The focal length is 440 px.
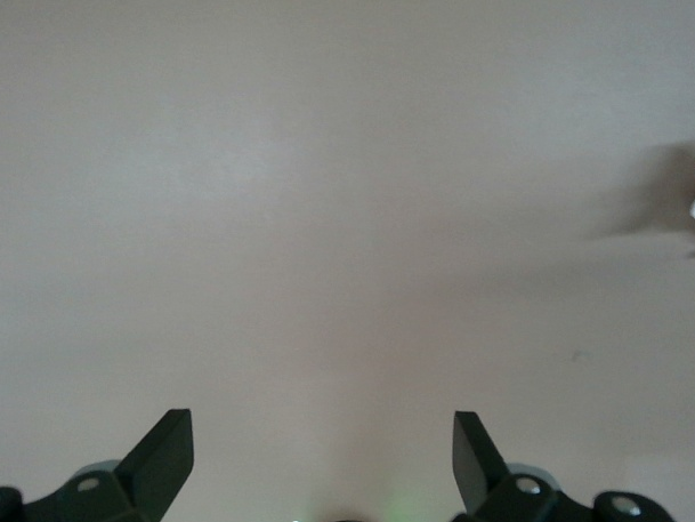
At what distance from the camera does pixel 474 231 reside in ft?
2.052

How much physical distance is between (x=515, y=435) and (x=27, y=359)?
781 mm

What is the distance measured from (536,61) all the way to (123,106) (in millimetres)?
564

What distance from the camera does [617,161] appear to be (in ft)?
1.960

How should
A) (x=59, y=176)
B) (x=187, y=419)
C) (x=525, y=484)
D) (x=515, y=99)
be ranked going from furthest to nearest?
1. (x=59, y=176)
2. (x=515, y=99)
3. (x=187, y=419)
4. (x=525, y=484)

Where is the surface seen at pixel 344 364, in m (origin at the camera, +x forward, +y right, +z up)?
(0.673, -0.005, -0.159)

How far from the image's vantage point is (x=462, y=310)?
648 millimetres

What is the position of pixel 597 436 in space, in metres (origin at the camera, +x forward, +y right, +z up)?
(0.673, 0.388, -0.273)

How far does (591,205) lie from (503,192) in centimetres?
12.3

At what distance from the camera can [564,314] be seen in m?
0.640

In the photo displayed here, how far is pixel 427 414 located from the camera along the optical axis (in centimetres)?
68.1

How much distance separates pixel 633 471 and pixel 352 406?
0.456 metres

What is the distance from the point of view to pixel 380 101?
1.969 feet

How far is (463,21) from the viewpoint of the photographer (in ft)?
1.892

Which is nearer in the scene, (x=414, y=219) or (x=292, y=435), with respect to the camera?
(x=414, y=219)

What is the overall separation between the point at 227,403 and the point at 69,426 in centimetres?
27.2

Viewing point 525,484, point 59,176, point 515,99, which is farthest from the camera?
point 59,176

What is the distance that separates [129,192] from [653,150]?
73.2cm

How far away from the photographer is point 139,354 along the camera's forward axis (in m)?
0.688

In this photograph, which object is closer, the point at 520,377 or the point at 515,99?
the point at 515,99

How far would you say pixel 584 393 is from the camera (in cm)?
66.1

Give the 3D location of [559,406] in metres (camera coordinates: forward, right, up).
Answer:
(0.667, 0.325, -0.222)

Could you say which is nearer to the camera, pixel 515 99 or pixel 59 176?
pixel 515 99
